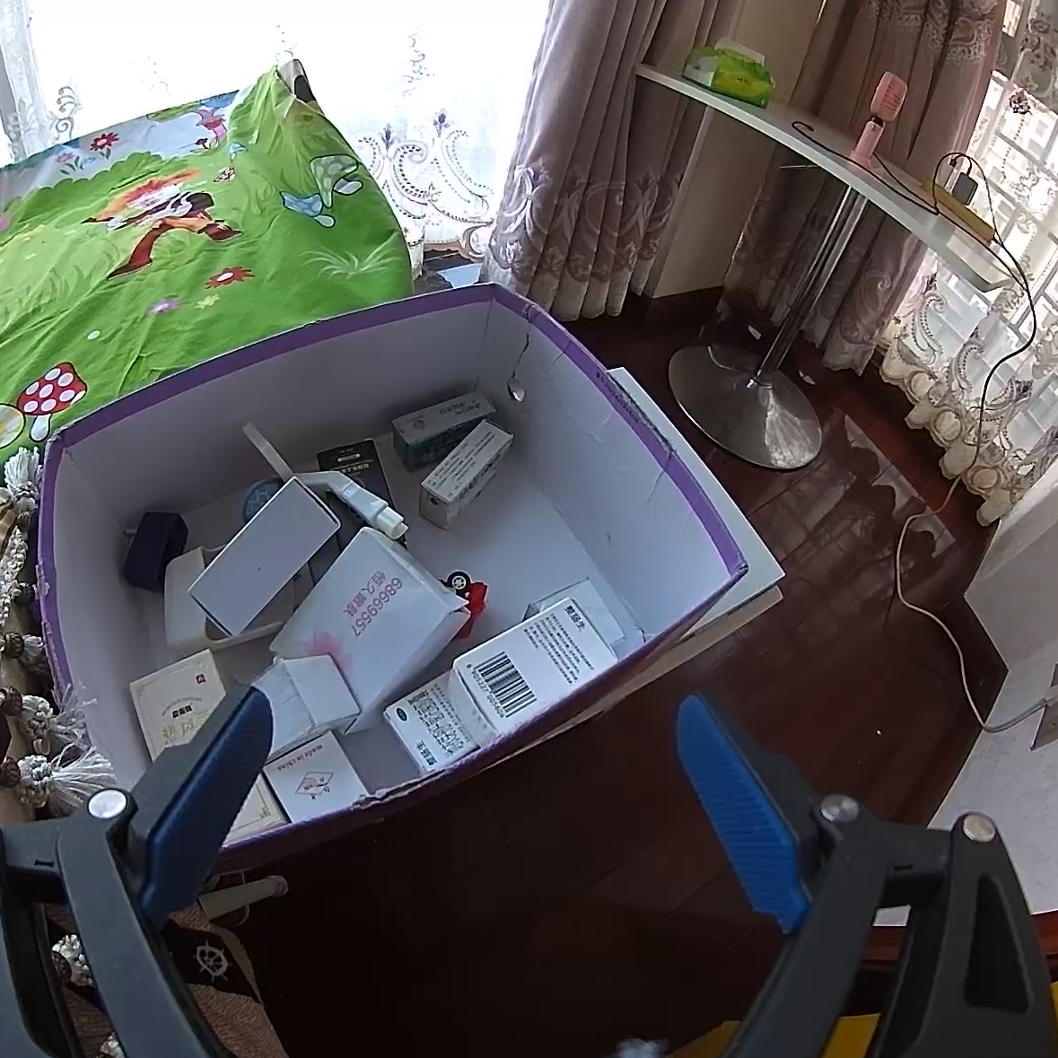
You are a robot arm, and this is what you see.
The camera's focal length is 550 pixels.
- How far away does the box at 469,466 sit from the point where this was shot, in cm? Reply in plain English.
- The box at 469,466 is at a depth of 35.5 cm.
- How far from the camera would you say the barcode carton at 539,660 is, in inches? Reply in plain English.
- The camera sees the barcode carton at 539,660 at a depth of 9.5 in.
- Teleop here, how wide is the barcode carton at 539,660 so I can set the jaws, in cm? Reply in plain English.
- A gripper closing on the barcode carton at 539,660 needs an opening of about 4.0 cm.
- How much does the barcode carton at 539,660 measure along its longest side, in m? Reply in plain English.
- The true length of the barcode carton at 539,660, not its pixel size, is 0.074 m.
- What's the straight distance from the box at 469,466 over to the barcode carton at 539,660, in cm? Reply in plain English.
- The box at 469,466 and the barcode carton at 539,660 are 15.5 cm apart.
